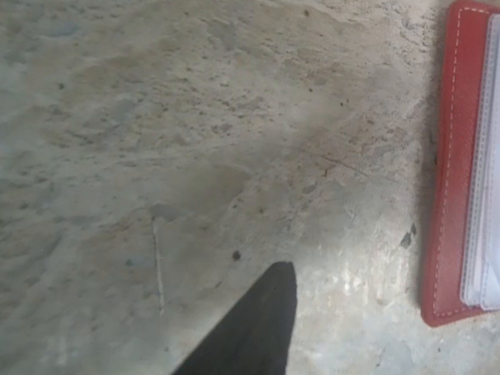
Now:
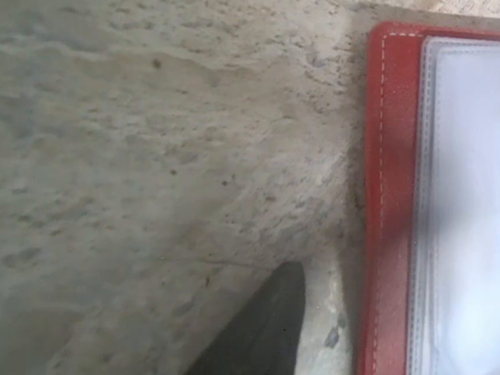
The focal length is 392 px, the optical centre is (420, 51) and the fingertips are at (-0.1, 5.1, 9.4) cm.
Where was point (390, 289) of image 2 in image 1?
[453, 210]
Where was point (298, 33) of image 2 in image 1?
[397, 2]
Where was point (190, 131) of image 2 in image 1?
[323, 63]
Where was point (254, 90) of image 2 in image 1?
[365, 40]
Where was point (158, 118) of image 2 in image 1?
[304, 50]
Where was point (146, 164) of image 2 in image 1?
[295, 81]
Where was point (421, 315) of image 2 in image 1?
[476, 234]
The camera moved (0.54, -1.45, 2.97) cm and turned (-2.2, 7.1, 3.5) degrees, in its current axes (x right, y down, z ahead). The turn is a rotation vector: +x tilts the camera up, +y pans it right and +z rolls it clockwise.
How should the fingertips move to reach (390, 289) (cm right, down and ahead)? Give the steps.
Same point in image 1: (453, 210)
Lens distortion: small
Corrected for the turn = (453, 210) rotated by (2.2, -7.1, -3.5) degrees = (413, 191)
Disparity in y = 191 - 289 = -98 px
Pixels from centre = 191 - 51 = 140 px
Depth = (focal length * move down - pixels from centre * move ahead) / disparity = (392 * (-1.45) - 140 * 2.97) / (-98) = (-568.4 - 415.8) / (-98) = -984.2 / (-98) = 10.0 cm
Right of the camera ≈ -0.7 cm
Down from the camera ≈ 5.7 cm
Offset = (right, down, depth) - fingertips = (-0.7, 5.7, 10.0) - (-0.1, 5.1, 9.4) = (-0.6, 0.6, 0.6) cm
Between the fingers? yes
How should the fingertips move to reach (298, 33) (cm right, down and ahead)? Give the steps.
Same point in image 1: (397, 2)
Lens distortion: small
Corrected for the turn = (397, 2) rotated by (2.2, -7.1, -3.5) degrees = (344, -11)
Disparity in x = 344 - 298 = 46 px
Pixels from centre = 344 - 420 = -76 px
Depth = (focal length * move right - pixels from centre * move ahead) / disparity = (392 * 0.54 - (-76) * 2.97) / 46 = (211.68 - (-225.72)) / 46 = 437.4 / 46 = 9.5 cm
Right of the camera = (x - centre x) * depth / focal length = (298 - 420) * 9.5 / 392 = -3.0 cm
Down from the camera = (y - centre y) * depth / focal length = (33 - 51) * 9.5 / 392 = -0.4 cm
Offset = (right, down, depth) - fingertips = (-3.0, -0.4, 9.5) - (-0.1, 5.1, 9.4) = (-2.9, -5.5, 0.1) cm
Between the fingers? no
